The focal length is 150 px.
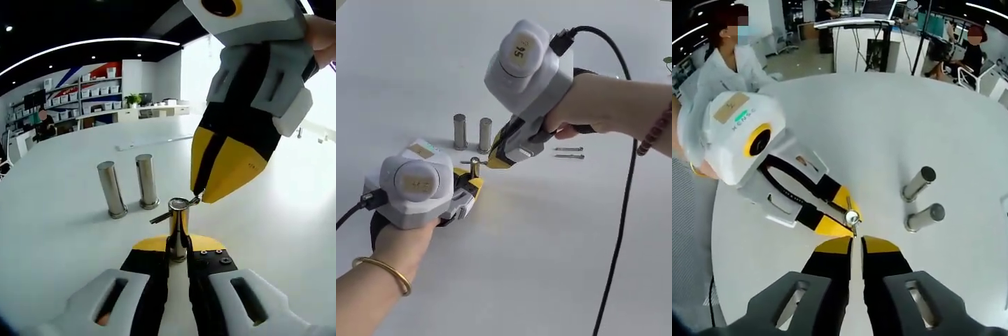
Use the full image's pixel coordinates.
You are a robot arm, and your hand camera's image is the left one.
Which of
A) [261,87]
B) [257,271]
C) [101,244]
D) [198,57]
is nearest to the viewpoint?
[261,87]

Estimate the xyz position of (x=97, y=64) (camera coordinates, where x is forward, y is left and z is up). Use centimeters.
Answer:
(376.8, 246.9, 357.8)

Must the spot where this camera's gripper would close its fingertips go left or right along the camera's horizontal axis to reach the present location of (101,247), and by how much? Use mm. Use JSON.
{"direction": "left", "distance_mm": 77}

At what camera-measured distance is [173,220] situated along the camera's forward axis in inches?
3.60

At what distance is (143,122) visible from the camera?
839mm

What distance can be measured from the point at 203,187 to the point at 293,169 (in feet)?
1.047

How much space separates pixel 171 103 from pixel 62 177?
153.77 inches

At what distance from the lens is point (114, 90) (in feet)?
14.070

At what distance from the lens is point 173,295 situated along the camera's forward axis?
0.268 ft

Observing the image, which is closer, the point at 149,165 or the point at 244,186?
the point at 149,165

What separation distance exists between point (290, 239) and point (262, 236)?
38 mm

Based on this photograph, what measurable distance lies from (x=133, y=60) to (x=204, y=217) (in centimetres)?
579.8

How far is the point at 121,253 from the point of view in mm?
119

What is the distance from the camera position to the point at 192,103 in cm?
378.6

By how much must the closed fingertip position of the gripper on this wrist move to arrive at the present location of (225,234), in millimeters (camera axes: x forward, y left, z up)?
(22, -51, -9)

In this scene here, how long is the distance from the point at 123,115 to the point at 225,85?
2.829m

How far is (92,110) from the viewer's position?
4150 mm

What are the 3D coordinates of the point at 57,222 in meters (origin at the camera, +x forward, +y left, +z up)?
(0.145, 0.147, -0.070)

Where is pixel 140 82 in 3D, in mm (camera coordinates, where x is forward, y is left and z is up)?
(4691, 1028, 3074)

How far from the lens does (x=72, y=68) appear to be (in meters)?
3.391

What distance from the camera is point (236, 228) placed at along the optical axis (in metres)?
0.141

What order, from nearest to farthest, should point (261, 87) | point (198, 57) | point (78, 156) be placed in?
point (261, 87) → point (78, 156) → point (198, 57)

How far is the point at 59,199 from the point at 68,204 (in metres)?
0.028

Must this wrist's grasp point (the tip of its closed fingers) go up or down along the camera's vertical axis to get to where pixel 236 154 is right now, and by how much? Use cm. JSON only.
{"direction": "up", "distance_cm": 6.8}

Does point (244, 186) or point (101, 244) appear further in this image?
point (244, 186)

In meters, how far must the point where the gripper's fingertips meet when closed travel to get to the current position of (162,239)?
0.028

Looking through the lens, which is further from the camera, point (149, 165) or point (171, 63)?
point (171, 63)
